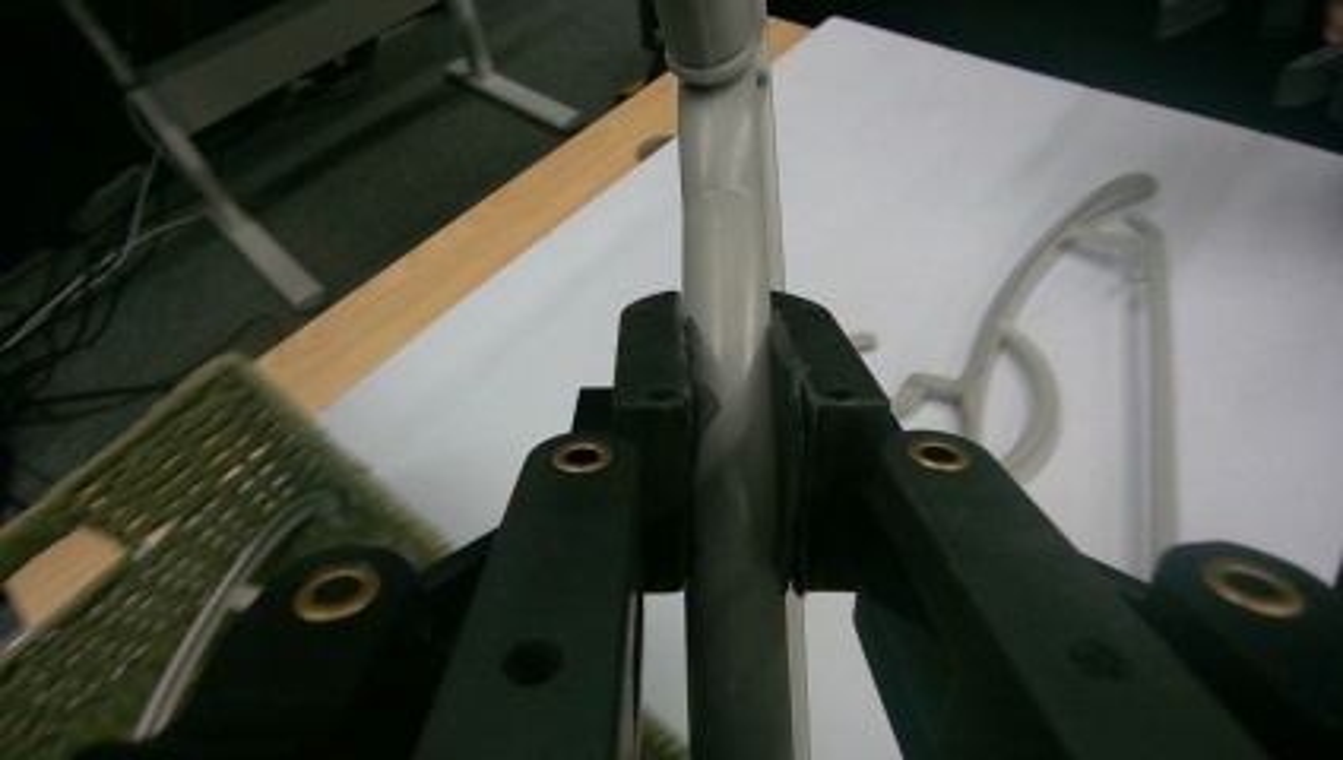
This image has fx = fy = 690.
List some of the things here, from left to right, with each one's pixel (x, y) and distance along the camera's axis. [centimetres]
1. green woven basket: [226, 454], 33.4 cm
2. gray metal table leg: [267, 254], 157.0 cm
3. gray metal table leg: [476, 68], 189.8 cm
4. white paper sheet: [916, 175], 53.6 cm

